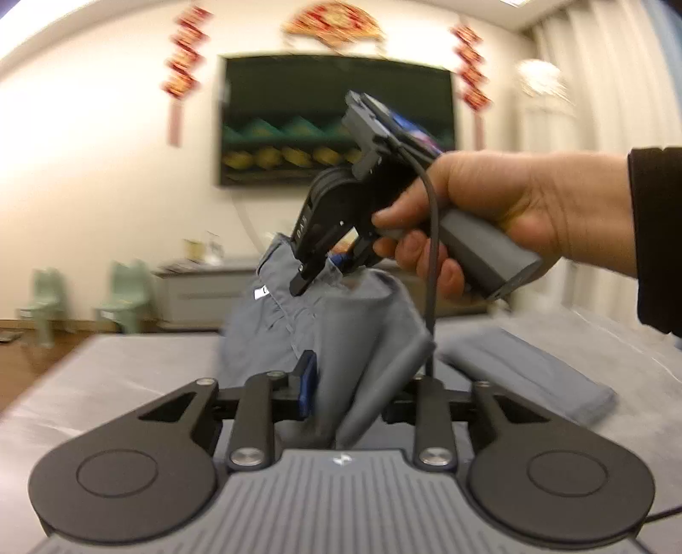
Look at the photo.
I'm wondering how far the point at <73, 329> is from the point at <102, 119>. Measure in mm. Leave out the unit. 1423
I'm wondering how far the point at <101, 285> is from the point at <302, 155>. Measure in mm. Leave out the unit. 1531
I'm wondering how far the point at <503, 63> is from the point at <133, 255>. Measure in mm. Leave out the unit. 2815
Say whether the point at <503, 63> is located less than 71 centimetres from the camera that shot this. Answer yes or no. no
